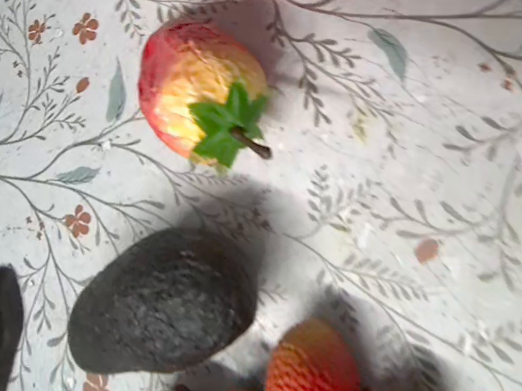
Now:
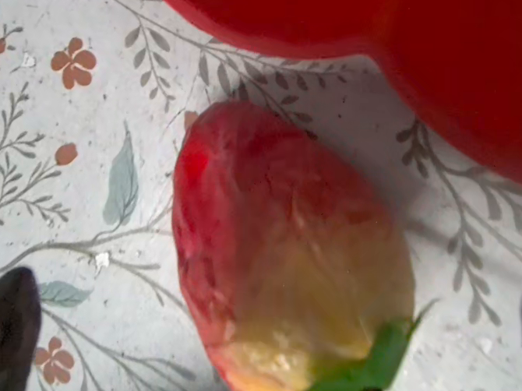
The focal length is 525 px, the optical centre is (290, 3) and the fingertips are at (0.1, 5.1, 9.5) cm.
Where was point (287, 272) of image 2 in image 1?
[182, 63]
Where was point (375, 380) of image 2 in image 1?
[235, 119]
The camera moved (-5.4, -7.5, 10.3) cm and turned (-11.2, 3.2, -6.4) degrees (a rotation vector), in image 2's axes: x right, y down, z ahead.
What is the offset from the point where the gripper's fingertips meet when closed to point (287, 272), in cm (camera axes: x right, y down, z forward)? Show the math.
Same point in image 1: (182, 63)
Lens distortion: small
With the camera's turn undone = (182, 63) rotated by (11.2, -3.2, 6.4) degrees = (151, -54)
Disparity in y = -54 − 272 = -326 px
Pixels from centre = -54 − 3 = -57 px
Depth = (focal length × move down − pixels from centre × move ahead) / disparity = (525 × (-7.5) − (-57) × 10.3) / (-326) = (-3937.5 − (-587.1)) / (-326) = -3350.4 / (-326) = 10.3 cm
Right of the camera ≈ 0.0 cm
Down from the camera ≈ 4.9 cm
From the fingertips = (right, down, depth) − fingertips = (0.0, 4.9, 10.3) − (0.1, 5.1, 9.5) = (-0.1, -0.2, 0.8) cm
Between the fingers? maybe
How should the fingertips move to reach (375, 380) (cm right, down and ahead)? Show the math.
Same point in image 1: (235, 119)
Lens distortion: small
With the camera's turn undone = (235, 119) rotated by (11.2, -3.2, 6.4) degrees = (200, 7)
Disparity in y = 7 − 380 = -373 px
Pixels from centre = 7 − 3 = 4 px
Depth = (focal length × move down − pixels from centre × move ahead) / disparity = (525 × (-7.5) − 4 × 10.3) / (-373) = (-3937.5 − 41.2) / (-373) = -3978.7 / (-373) = 10.7 cm
Right of the camera ≈ 1.8 cm
Down from the camera ≈ 7.2 cm
From the fingertips = (right, down, depth) − fingertips = (1.8, 7.2, 10.7) − (0.1, 5.1, 9.5) = (1.7, 2.1, 1.2) cm
Between the fingers? no
